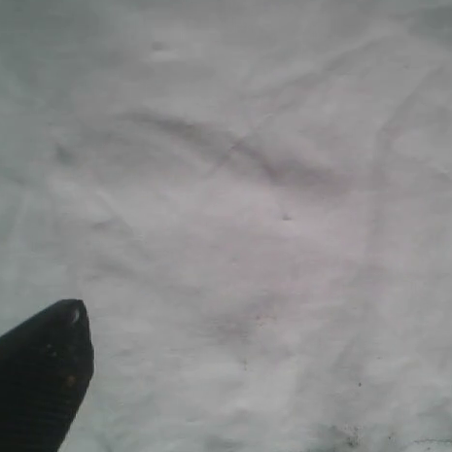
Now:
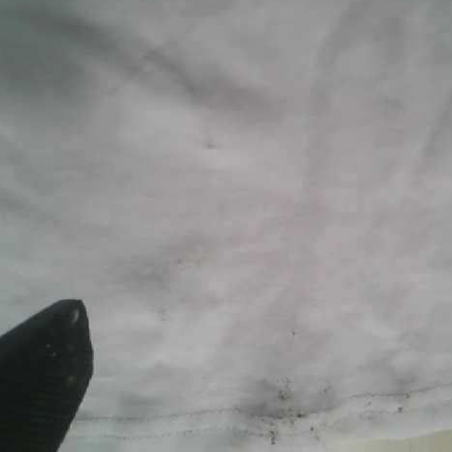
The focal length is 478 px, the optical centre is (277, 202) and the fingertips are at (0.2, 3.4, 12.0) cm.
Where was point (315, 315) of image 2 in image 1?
[379, 367]
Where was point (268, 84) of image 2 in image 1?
[334, 164]
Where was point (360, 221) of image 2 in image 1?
[417, 280]
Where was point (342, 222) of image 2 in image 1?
[401, 281]
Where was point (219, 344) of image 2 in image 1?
[292, 392]
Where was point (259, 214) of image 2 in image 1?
[327, 275]
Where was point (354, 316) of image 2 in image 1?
[413, 367]
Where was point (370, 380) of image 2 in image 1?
[429, 426]
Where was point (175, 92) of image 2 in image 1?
[256, 175]
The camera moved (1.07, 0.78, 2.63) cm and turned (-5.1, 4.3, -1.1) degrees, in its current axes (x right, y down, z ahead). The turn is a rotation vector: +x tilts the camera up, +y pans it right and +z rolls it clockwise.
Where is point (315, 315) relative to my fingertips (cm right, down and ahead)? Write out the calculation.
Match in image 1: (379, 367)
Lens distortion: small
Corrected for the turn = (379, 367) rotated by (5.1, -4.3, 1.1) degrees = (337, 320)
Shift in x = 337 − 315 = 22 px
Pixels from centre = 337 − 277 = 60 px
Depth = (focal length × move right − pixels from centre × move ahead) ÷ shift = (478 × 1.07 − 60 × 2.63) ÷ 22 = (511.46 − 157.8) ÷ 22 = 353.66 ÷ 22 = 16.1 cm
Right of the camera = (x − centre x) × depth ÷ focal length = (315 − 277) × 16.1 ÷ 478 = 1.3 cm
Down from the camera = (y − centre y) × depth ÷ focal length = (315 − 202) × 16.1 ÷ 478 = 3.8 cm
Offset = (right, down, depth) − fingertips = (1.3, 3.8, 16.1) − (0.2, 3.4, 12.0) = (1.1, 0.4, 4.1) cm
Is that point where the fingertips would close? no
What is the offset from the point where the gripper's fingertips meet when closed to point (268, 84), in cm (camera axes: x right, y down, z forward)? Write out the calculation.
Match in image 1: (334, 164)
Lens distortion: small
Corrected for the turn = (334, 164) rotated by (5.1, -4.3, 1.1) degrees = (299, 122)
Shift in y = 122 − 84 = 38 px
Pixels from centre = 122 − 202 = -80 px
Depth = (focal length × move down − pixels from centre × move ahead) ÷ shift = (478 × 0.78 − (-80) × 2.63) ÷ 38 = (372.84 − (-210.4)) ÷ 38 = 583.24 ÷ 38 = 15.3 cm
Right of the camera = (x − centre x) × depth ÷ focal length = (268 − 277) × 15.3 ÷ 478 = -0.3 cm
Down from the camera = (y − centre y) × depth ÷ focal length = (84 − 202) × 15.3 ÷ 478 = -3.8 cm
Offset = (right, down, depth) − fingertips = (-0.3, -3.8, 15.3) − (0.2, 3.4, 12.0) = (-0.5, -7.2, 3.3) cm
Is that point where the fingertips would close? no
